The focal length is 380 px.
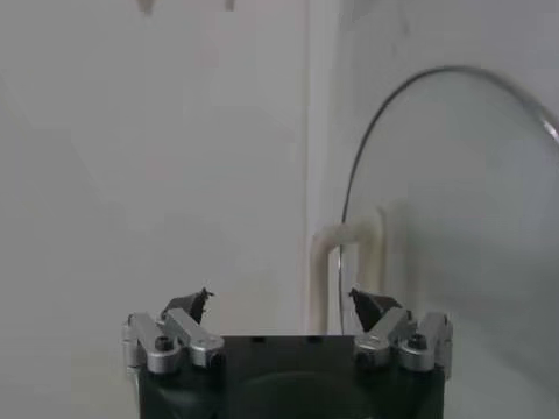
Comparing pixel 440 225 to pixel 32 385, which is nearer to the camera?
pixel 440 225

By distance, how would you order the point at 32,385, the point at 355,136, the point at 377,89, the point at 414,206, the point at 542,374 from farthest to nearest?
1. the point at 32,385
2. the point at 355,136
3. the point at 377,89
4. the point at 414,206
5. the point at 542,374

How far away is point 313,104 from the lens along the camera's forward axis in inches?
21.44

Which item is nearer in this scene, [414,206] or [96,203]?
[414,206]

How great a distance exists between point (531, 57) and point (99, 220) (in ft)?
1.678

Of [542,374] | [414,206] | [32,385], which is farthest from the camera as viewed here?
[32,385]

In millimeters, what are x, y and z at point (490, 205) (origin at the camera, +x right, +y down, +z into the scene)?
(109, -2, 203)

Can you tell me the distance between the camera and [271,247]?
574 millimetres

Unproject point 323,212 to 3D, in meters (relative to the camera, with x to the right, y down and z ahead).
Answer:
(0.056, 0.004, 0.500)

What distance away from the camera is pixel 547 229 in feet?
0.556

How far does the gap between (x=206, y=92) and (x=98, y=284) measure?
316 mm

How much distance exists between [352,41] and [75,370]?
0.545 m

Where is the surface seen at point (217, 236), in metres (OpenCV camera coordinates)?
(-0.092, 0.040, 0.557)

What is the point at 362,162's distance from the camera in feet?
1.234

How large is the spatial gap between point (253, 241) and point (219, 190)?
90 mm

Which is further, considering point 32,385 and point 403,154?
point 32,385

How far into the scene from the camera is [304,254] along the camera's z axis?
1.917 ft

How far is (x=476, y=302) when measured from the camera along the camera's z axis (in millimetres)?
213

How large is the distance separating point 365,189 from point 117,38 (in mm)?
422

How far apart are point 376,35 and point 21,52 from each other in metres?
0.479

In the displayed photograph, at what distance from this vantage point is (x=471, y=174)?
220 mm

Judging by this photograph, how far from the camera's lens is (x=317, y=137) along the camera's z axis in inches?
20.69

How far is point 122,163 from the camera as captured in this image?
533 millimetres
